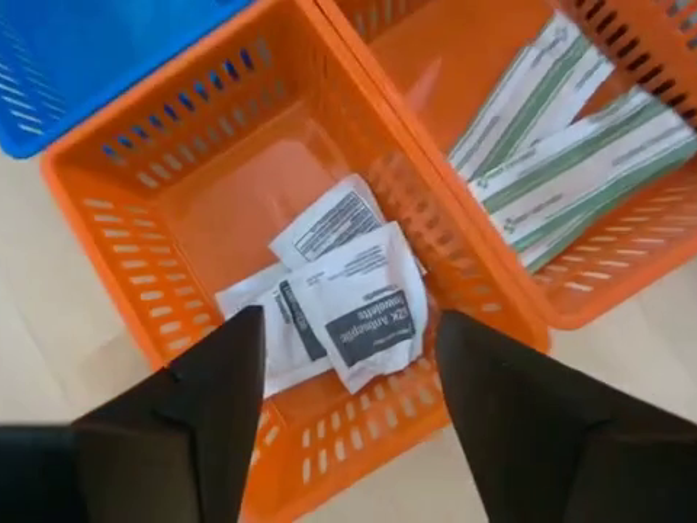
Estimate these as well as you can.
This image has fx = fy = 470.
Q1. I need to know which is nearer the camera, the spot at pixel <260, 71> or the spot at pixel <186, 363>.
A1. The spot at pixel <186, 363>.

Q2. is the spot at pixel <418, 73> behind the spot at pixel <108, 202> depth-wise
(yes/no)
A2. Yes.

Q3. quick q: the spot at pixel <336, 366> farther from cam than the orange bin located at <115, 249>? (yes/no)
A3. Yes.

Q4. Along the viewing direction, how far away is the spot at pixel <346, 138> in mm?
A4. About 195 millimetres.

